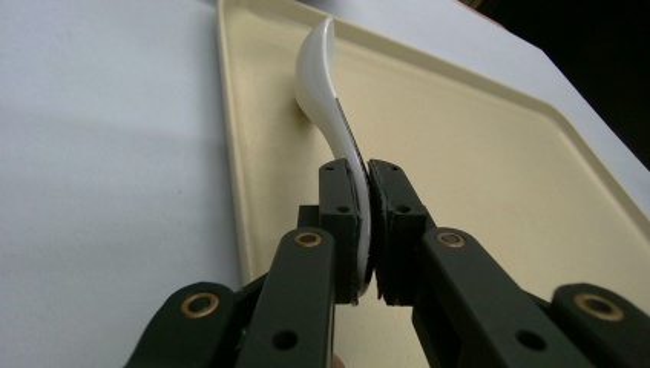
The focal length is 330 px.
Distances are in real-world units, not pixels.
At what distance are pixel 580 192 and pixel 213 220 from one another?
316mm

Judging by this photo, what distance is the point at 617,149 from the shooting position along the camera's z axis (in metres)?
0.456

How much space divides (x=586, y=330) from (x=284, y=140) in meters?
0.117

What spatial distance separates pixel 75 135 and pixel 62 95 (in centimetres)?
1.7

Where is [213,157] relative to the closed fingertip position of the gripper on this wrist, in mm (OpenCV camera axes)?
(-52, -12, 14)

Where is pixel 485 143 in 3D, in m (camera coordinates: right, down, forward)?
(0.120, -0.031, 0.248)

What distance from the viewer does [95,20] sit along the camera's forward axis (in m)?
0.134

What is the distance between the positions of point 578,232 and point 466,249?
0.240 m

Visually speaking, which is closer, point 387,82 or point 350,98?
point 350,98

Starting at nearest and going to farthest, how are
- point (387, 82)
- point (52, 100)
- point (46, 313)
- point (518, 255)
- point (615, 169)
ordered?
point (46, 313) < point (52, 100) < point (518, 255) < point (387, 82) < point (615, 169)

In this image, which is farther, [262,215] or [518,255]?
[518,255]

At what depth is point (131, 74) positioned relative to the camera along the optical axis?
0.128 m

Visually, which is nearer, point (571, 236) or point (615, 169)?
point (571, 236)

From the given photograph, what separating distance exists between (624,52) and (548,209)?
3.809 ft

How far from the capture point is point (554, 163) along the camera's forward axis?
0.298m

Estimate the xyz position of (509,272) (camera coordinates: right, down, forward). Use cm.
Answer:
(9.8, 4.7, 17.6)

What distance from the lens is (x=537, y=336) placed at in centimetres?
4.7

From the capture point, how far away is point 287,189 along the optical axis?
129 millimetres

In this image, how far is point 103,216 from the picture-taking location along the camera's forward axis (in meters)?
0.096

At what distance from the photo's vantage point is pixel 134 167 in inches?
4.27

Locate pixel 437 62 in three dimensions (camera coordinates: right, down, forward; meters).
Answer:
(0.088, -0.096, 0.261)

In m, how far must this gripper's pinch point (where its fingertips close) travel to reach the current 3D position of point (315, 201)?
0.027

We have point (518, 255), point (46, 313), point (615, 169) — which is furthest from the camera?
point (615, 169)

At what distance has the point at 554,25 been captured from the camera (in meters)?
1.197

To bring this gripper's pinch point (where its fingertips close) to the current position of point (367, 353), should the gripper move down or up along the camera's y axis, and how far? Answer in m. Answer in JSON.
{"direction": "down", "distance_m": 0.055}

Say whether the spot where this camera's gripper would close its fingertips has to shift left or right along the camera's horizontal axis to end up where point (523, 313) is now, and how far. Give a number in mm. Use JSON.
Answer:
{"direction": "right", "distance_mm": 21}

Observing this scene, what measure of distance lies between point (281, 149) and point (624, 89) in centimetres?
129.2
